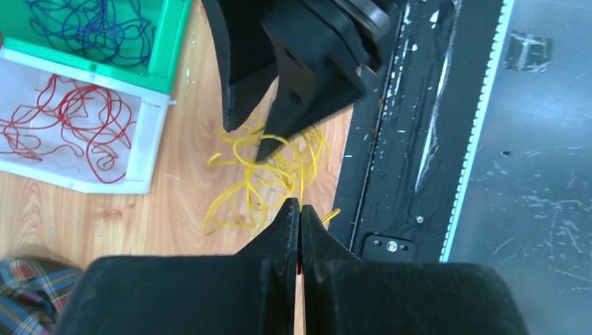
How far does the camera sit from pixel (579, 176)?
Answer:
393 mm from the camera.
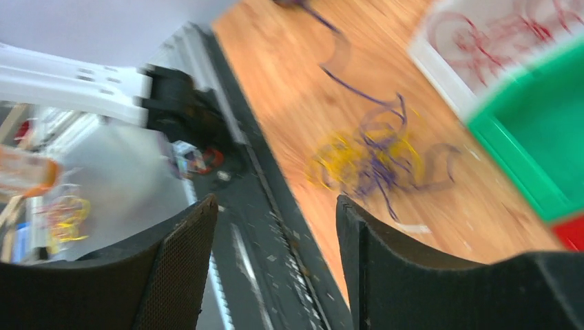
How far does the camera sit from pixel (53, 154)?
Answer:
754 mm from the camera.
